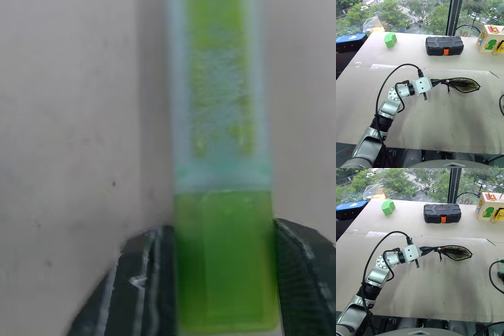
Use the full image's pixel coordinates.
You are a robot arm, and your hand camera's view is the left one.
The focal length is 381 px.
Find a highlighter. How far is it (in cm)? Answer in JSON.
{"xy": [222, 157], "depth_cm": 9.2}
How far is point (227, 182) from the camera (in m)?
0.091
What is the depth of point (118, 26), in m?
0.108
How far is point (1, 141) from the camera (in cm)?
10.1
